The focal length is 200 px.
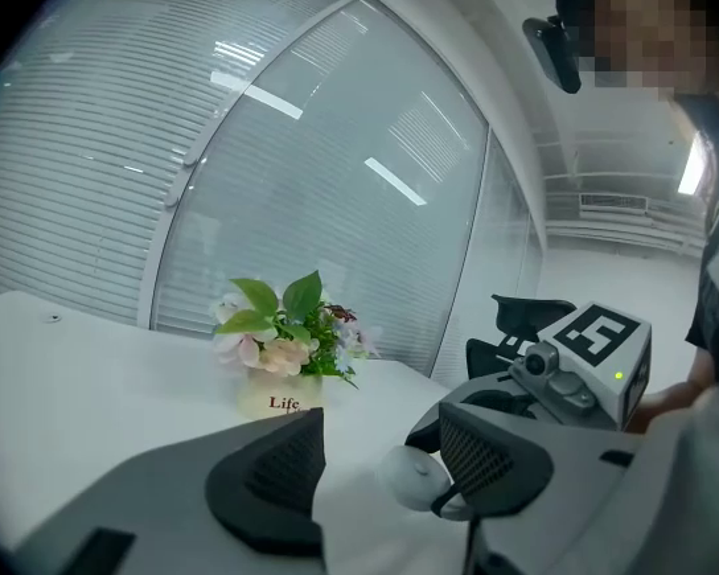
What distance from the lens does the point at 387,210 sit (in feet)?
2.195

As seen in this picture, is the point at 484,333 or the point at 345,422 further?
the point at 484,333

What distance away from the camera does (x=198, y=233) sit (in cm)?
38.7

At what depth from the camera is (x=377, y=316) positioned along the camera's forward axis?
0.698m

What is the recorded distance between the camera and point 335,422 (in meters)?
0.270

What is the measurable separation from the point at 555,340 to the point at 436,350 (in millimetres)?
904

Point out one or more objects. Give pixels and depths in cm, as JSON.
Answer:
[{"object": "tape measure", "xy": [411, 476], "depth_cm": 8.6}]

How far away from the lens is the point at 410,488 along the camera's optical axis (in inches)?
3.15

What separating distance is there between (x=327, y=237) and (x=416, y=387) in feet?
1.644

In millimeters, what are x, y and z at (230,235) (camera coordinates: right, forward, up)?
(-301, 428, 124)

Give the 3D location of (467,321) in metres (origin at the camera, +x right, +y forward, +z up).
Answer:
(0.632, 1.063, -0.196)

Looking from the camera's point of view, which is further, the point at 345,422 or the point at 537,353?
the point at 345,422

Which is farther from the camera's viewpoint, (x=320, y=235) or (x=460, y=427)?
(x=320, y=235)

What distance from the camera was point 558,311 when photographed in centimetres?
42.8

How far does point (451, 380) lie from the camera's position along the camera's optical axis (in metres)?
1.068

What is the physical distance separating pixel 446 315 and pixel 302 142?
0.920m

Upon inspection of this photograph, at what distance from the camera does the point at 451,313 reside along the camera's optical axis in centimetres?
94.7

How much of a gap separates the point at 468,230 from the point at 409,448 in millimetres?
1101
